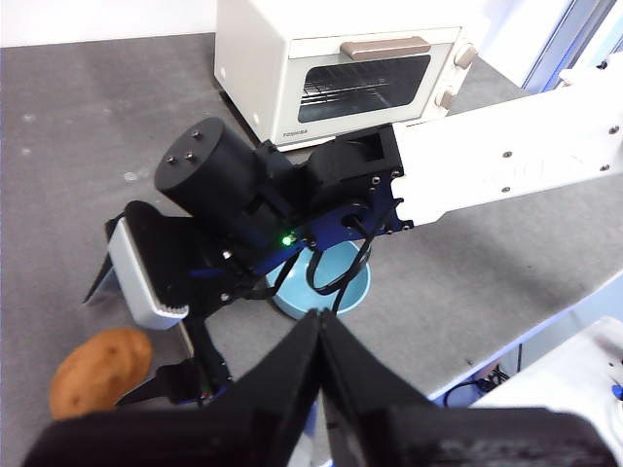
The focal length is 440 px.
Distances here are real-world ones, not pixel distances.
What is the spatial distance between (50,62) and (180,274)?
629 mm

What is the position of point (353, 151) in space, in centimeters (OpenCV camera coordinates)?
(2.4, -5.7, 30.4)

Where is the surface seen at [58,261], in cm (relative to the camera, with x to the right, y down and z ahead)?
(-28.8, 3.0, 49.3)

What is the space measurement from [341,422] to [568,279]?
2.133 ft

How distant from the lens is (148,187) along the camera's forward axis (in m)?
0.589

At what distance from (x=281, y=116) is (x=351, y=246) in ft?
0.697

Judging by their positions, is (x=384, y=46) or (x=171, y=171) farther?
(x=384, y=46)

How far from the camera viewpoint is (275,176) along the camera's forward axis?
30.1 centimetres

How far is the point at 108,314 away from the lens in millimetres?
465

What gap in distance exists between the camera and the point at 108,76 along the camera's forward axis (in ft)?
2.378

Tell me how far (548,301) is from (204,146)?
1.716 feet

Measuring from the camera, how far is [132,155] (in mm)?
621

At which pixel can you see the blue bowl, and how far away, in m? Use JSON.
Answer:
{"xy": [337, 261], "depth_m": 0.532}

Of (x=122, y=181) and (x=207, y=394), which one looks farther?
(x=122, y=181)

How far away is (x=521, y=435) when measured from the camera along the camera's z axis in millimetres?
53

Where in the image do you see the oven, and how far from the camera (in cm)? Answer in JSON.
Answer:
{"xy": [337, 68], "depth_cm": 58.8}

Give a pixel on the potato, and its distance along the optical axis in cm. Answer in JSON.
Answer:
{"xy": [101, 372], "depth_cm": 37.0}

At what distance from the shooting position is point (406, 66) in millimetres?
654

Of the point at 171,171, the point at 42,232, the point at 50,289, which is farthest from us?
the point at 42,232

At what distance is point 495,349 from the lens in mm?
534
